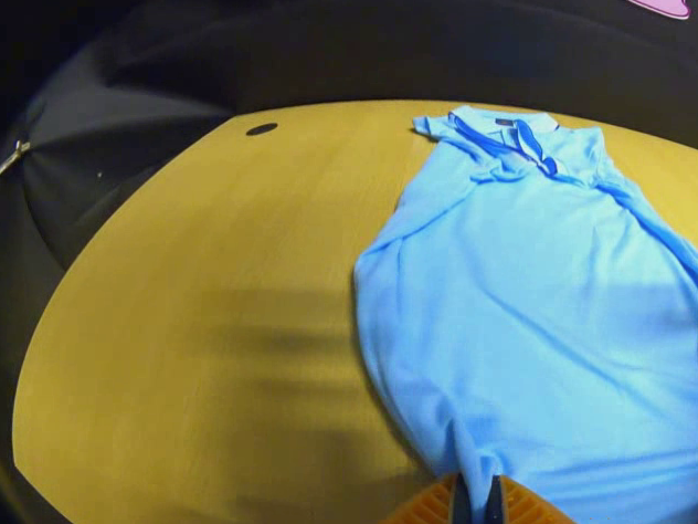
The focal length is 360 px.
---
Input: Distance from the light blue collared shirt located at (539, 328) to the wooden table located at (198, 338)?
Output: About 22.4 cm
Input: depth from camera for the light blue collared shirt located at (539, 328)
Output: About 18.2 cm
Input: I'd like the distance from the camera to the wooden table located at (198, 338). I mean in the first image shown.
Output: About 22.9 cm
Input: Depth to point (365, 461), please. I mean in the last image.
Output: About 14.7 cm
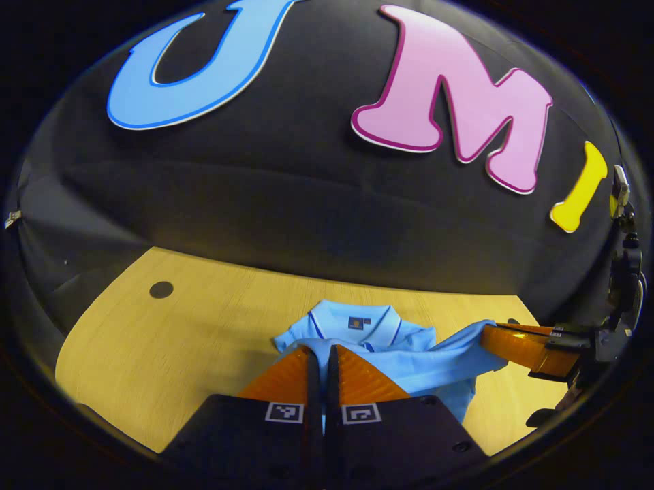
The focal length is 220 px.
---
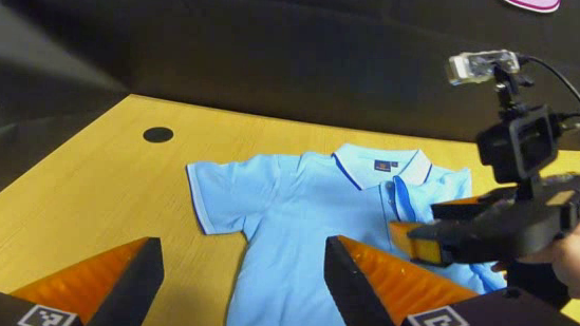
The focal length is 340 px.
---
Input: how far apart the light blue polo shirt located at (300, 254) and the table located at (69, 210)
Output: About 28.3 cm
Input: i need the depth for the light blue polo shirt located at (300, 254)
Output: About 36.7 cm
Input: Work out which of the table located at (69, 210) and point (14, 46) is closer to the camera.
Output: The table located at (69, 210)
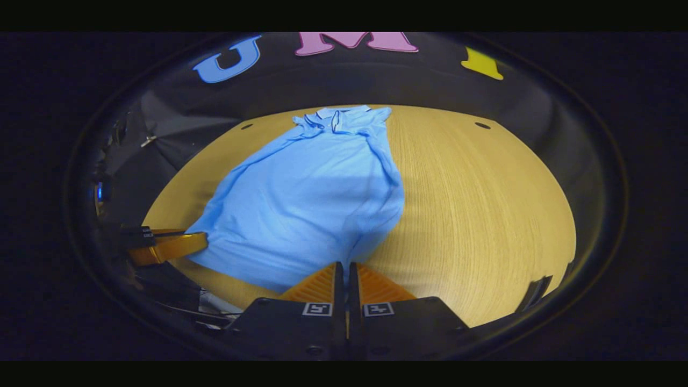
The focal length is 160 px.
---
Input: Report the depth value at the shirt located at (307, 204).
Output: About 21.8 cm
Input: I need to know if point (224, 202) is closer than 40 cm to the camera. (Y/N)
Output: Y
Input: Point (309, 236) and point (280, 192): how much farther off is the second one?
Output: About 5.0 cm
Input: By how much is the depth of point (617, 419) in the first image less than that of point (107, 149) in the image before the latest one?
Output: 35.8 cm
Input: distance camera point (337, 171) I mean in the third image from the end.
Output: About 26.2 cm
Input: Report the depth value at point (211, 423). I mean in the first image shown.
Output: About 17.8 cm
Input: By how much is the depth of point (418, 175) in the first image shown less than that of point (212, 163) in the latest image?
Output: 5.4 cm
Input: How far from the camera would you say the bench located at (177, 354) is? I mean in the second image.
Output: About 22.7 cm
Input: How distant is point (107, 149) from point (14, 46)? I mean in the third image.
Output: About 31.2 cm
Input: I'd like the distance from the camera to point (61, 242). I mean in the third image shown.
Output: About 31.7 cm
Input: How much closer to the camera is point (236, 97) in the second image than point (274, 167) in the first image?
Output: 22.7 cm
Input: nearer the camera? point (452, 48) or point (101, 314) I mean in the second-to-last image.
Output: Point (101, 314)
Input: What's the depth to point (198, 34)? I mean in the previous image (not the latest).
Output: About 49.5 cm
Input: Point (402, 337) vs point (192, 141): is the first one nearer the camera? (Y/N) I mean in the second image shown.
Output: N
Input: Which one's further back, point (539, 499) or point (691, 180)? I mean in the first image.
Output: Point (691, 180)
